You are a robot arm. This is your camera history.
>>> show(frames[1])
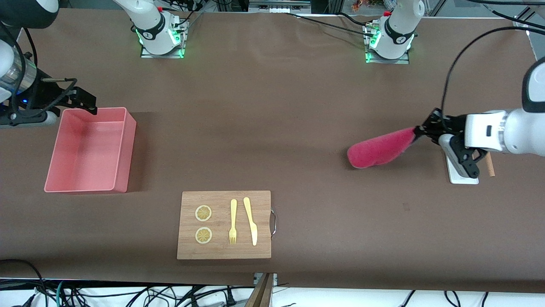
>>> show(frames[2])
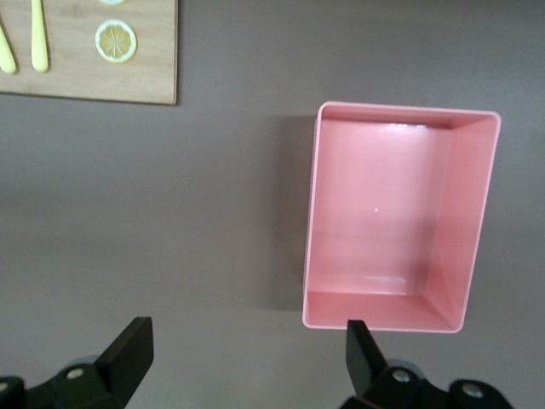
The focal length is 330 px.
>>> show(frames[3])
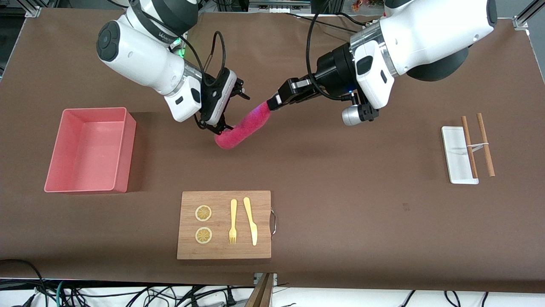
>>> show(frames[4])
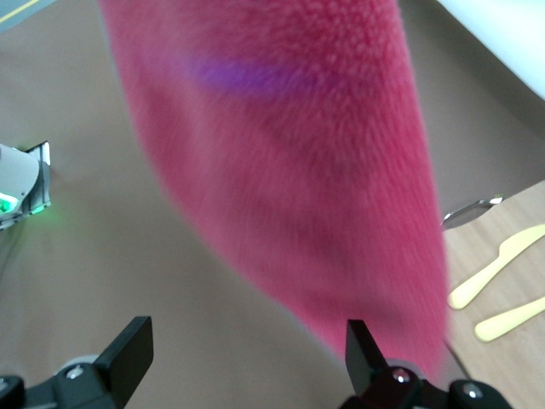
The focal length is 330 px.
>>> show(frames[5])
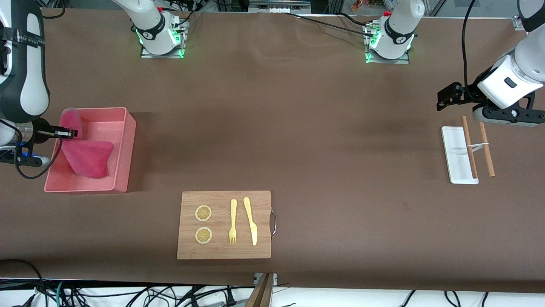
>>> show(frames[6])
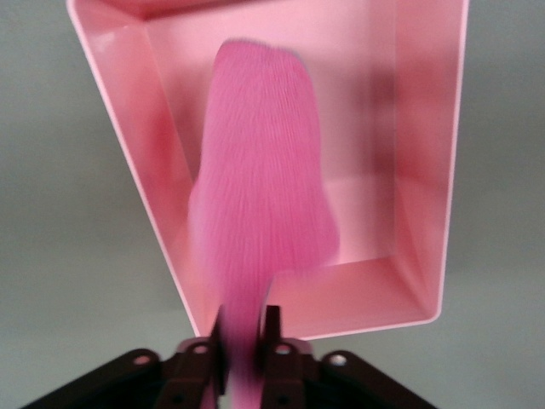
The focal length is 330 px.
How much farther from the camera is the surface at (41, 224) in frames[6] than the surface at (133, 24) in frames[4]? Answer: 24 centimeters.
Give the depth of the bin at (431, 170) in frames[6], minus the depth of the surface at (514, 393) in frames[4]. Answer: -11 centimeters.
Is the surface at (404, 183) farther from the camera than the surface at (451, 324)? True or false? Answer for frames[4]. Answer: False.
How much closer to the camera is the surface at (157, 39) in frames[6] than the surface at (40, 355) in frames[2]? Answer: 31 centimeters.
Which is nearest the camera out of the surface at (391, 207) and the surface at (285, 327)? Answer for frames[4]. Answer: The surface at (391, 207).
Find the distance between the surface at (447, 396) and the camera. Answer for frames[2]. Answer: 10 centimeters.
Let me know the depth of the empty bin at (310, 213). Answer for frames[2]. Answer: 45 centimeters.
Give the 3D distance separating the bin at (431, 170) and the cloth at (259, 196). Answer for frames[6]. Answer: 18 centimeters.
